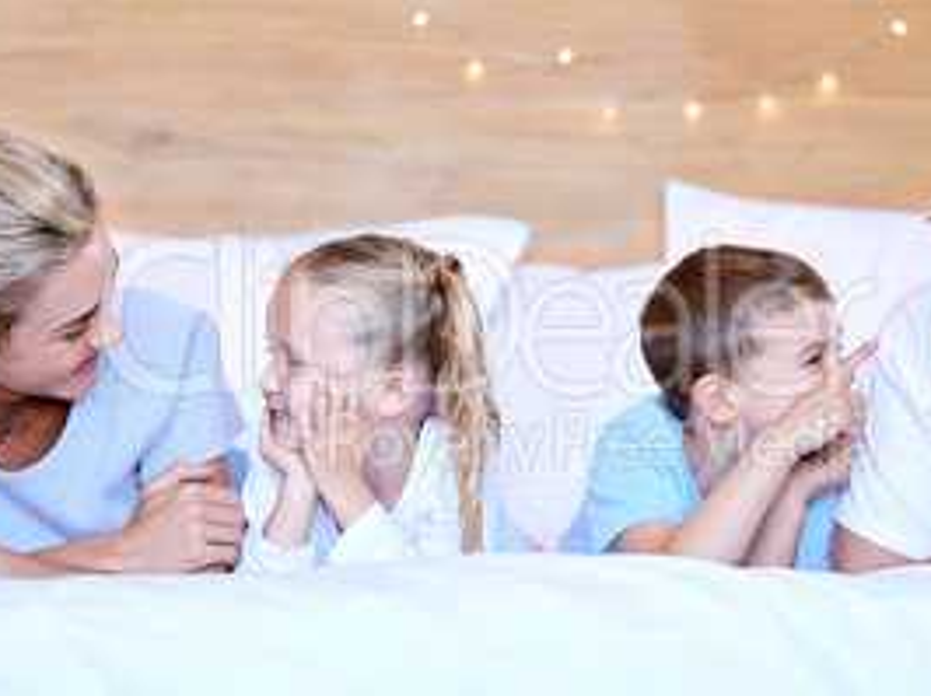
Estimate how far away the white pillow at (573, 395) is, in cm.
224.0
